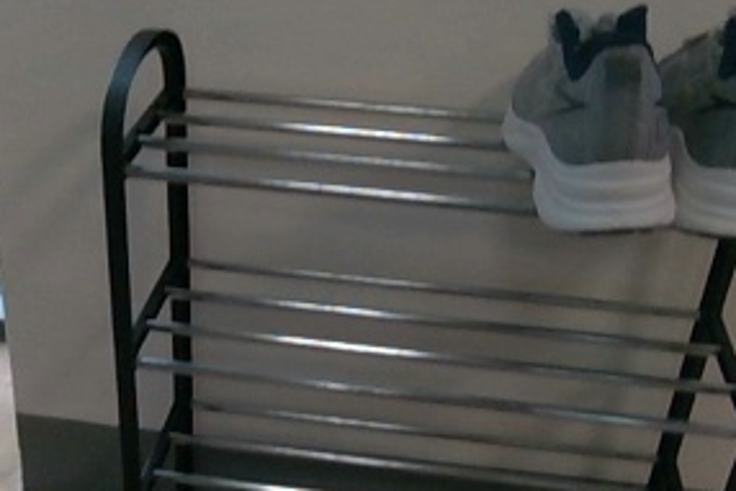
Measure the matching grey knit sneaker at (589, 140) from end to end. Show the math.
Actual size ≈ 12.8 cm
Edge pixels: (582, 17), (595, 230)
Size in the image = √((595 − 582)² + (230 − 17)²) = 213 px
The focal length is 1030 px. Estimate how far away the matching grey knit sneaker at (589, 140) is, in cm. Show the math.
Depth = focal length × actual size / size in the image = 1030 × 12.8 / 213 = 61.9 cm
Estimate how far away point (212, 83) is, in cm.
83.8
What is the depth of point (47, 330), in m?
1.023
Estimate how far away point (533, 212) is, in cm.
72.3
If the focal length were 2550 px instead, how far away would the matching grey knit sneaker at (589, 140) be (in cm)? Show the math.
Depth = focal length × actual size / size in the image = 2550 × 12.8 / 213 = 153.2 cm
